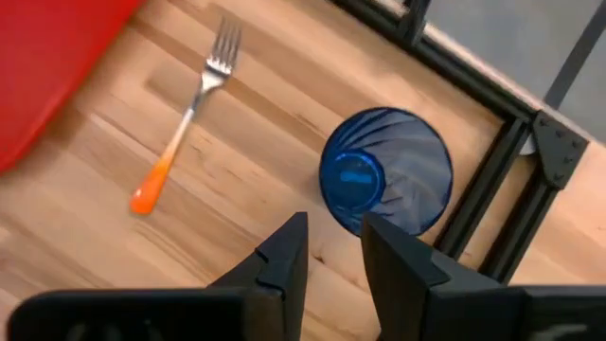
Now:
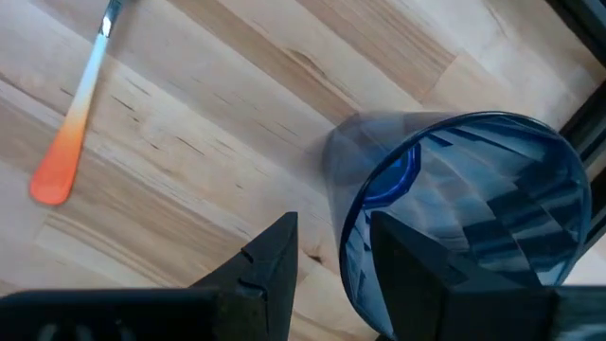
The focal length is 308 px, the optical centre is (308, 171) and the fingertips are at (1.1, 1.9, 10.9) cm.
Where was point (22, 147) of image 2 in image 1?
[129, 176]
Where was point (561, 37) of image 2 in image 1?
[465, 102]
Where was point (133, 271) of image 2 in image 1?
[186, 270]
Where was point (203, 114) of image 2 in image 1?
[243, 154]
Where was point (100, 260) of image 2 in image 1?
[165, 259]
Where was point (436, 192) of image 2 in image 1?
[398, 198]
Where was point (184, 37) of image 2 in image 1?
[235, 111]
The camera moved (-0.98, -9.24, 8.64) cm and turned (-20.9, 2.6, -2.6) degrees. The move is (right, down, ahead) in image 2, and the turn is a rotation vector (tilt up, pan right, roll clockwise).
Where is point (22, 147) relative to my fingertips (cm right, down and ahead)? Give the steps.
Same point in image 1: (129, 176)
Lens distortion: small
Without the rotation = (129, 176) rotated by (20.9, -2.6, 2.6) degrees = (99, 48)
Parallax in y = 48 - 147 = -99 px
Pixels from centre = 48 - 171 = -123 px
Depth = (focal length · move down - pixels from centre · move ahead) / parallax = (308 · (-9.24) - (-123) · 8.64) / (-99) = (-2845.92 - (-1062.72)) / (-99) = -1783.2 / (-99) = 18.0 cm
Right of the camera ≈ -17.0 cm
Down from the camera ≈ -1.4 cm
From the fingertips = (right, down, depth) - fingertips = (-17.0, -1.4, 18.0) - (1.1, 1.9, 10.9) = (-18.1, -3.3, 7.1) cm
Between the fingers? no
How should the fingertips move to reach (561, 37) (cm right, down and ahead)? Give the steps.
Same point in image 1: (465, 102)
Lens distortion: small
Without the rotation = (465, 102) rotated by (20.9, -2.6, 2.6) degrees = (477, -21)
Parallax in x = 477 - 561 = -84 px
Pixels from centre = 477 - 308 = 169 px
Depth = (focal length · move right - pixels from centre · move ahead) / parallax = (308 · (-0.98) - 169 · 8.64) / (-84) = (-301.84 - 1460.16) / (-84) = -1762 / (-84) = 21.0 cm
Right of the camera ≈ 17.4 cm
Down from the camera ≈ -9.3 cm
From the fingertips = (right, down, depth) - fingertips = (17.4, -9.3, 21.0) - (1.1, 1.9, 10.9) = (16.3, -11.2, 10.1) cm
Between the fingers? no
